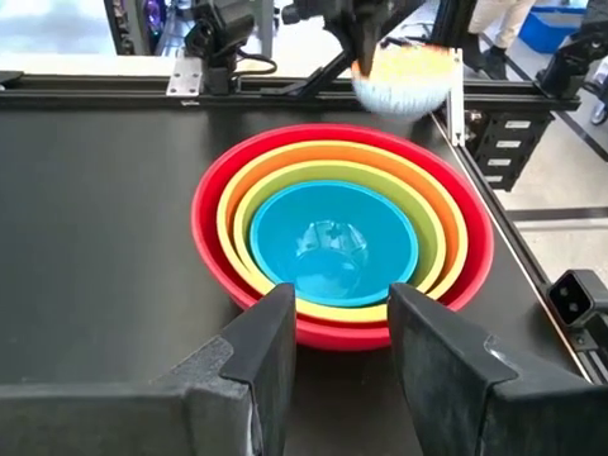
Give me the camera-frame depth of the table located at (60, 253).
Maybe 432 mm.
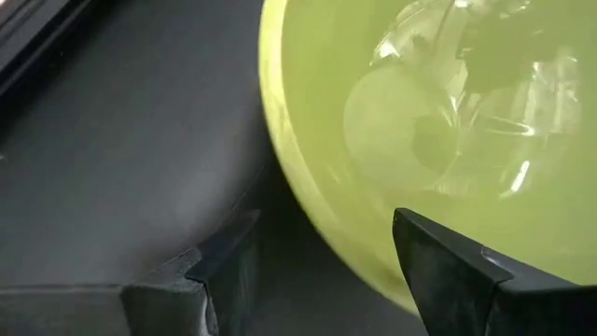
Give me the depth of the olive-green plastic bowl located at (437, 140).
Maybe 171 mm.
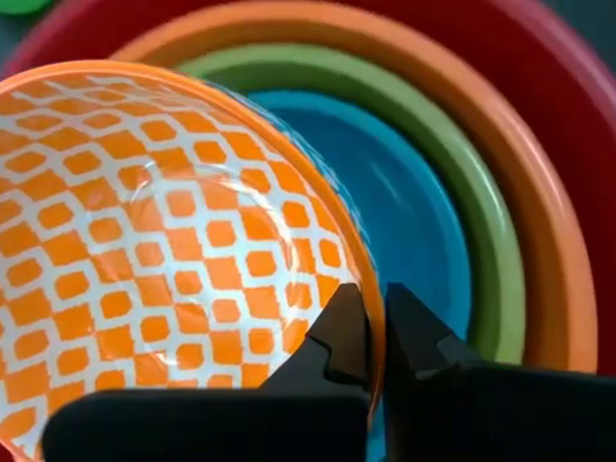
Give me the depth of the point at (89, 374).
Maybe 140 mm.
